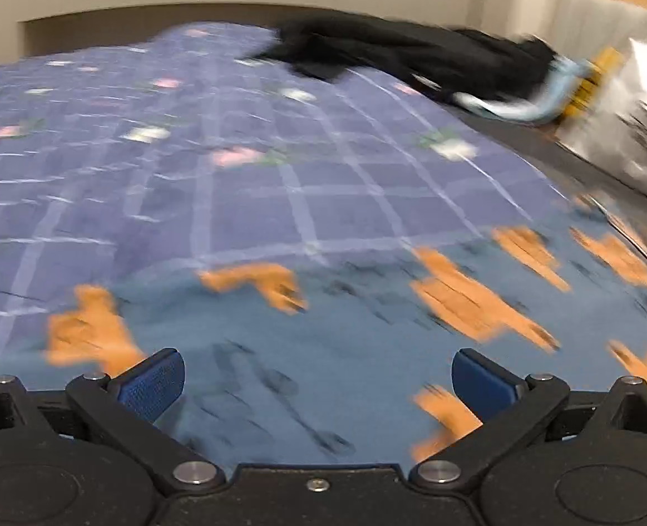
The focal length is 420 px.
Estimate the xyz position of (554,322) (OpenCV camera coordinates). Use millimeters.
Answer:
(140, 37, 223)

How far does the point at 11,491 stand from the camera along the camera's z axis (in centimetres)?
4.4

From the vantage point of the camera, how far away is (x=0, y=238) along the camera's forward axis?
0.787ft

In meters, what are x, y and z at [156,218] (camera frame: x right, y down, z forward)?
(-0.117, -0.031, 0.274)

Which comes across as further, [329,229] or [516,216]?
[516,216]

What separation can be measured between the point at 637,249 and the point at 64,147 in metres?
0.592

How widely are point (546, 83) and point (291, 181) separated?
2.814 ft

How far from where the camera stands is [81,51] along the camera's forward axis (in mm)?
937

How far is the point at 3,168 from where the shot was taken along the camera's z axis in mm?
333

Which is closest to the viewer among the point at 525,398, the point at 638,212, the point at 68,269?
the point at 525,398

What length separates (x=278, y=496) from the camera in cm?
5.5

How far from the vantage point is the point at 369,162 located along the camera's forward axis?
38.8 cm

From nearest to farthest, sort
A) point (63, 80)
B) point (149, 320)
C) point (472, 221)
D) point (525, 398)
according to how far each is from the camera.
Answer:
point (525, 398), point (149, 320), point (472, 221), point (63, 80)

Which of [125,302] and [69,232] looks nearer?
[125,302]

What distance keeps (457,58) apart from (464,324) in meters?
0.798

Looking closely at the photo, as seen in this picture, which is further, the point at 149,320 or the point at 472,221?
the point at 472,221

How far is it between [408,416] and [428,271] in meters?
0.109

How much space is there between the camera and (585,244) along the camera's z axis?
30.7 cm

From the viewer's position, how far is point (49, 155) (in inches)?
14.45

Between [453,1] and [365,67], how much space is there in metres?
1.420

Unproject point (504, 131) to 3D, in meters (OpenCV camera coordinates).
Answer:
(0.353, -0.254, 0.727)

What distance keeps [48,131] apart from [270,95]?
0.308 meters

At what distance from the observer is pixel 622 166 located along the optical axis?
0.591m
